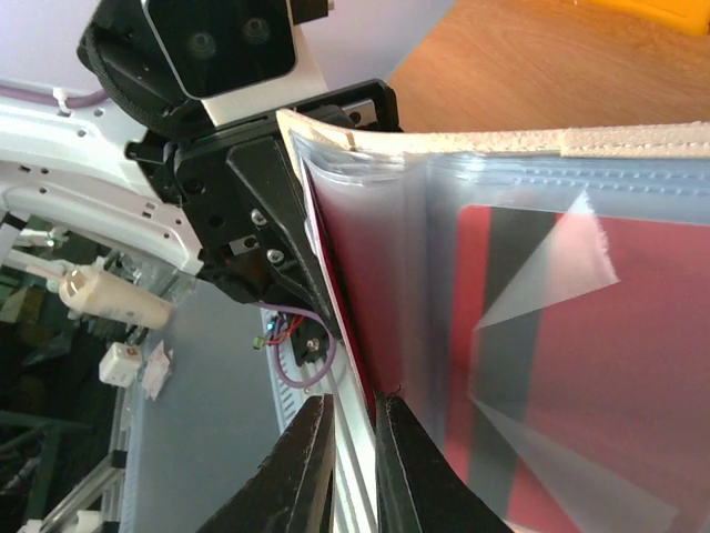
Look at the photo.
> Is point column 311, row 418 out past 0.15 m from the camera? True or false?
false
